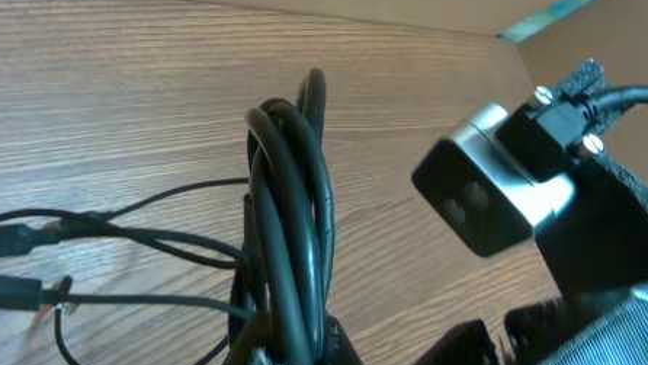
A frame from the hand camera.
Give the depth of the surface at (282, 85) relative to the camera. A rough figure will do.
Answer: 53 cm
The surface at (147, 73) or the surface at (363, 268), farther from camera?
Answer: the surface at (363, 268)
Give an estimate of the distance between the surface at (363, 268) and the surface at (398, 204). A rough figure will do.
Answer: 11 cm
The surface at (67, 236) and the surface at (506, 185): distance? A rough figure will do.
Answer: 31 cm
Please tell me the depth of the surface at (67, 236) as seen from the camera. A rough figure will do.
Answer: 34 cm
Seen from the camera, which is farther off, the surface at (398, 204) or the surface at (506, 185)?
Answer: the surface at (398, 204)
